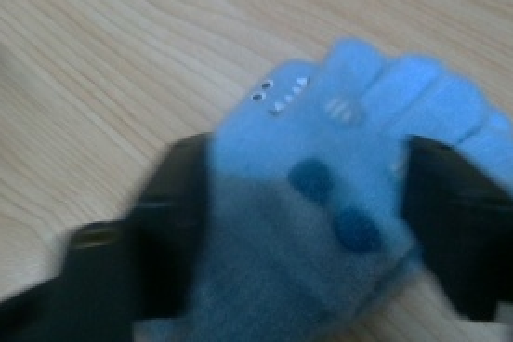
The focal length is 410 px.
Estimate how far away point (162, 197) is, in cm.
7.0
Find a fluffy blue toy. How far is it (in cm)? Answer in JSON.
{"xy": [309, 255], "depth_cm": 10.8}
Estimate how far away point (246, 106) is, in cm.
13.9
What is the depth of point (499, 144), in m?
0.13
